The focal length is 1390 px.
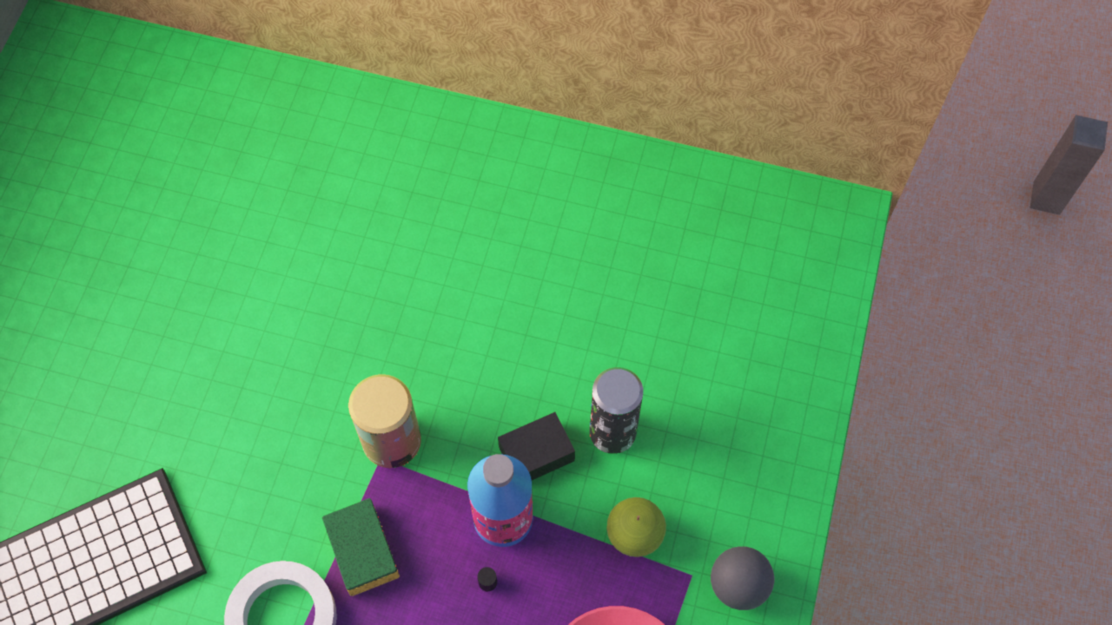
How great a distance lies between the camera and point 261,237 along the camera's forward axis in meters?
1.667

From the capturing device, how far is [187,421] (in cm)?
156.8

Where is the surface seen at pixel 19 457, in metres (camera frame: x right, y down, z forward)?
(-0.599, 0.163, 1.549)

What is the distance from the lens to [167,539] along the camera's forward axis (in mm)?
1493

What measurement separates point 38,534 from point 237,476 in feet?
0.711

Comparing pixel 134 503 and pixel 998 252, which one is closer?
pixel 134 503

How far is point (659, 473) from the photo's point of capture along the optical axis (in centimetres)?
154.4

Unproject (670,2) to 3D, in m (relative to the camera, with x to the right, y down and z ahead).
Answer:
(0.122, -0.332, 1.482)

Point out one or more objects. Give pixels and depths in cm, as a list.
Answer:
- block [539,445]: 152.1 cm
- cap [486,579]: 146.5 cm

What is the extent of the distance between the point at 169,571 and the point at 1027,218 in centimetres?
181.6

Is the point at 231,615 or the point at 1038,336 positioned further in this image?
the point at 1038,336

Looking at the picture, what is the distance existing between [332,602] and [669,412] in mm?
428

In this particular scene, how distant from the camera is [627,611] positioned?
1.455 metres

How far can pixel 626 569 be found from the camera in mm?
1498

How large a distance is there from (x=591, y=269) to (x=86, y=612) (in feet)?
2.223

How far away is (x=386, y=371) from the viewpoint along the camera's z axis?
159.4cm

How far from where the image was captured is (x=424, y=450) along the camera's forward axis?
1554 mm

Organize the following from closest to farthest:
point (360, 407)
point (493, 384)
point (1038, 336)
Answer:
point (360, 407) → point (493, 384) → point (1038, 336)
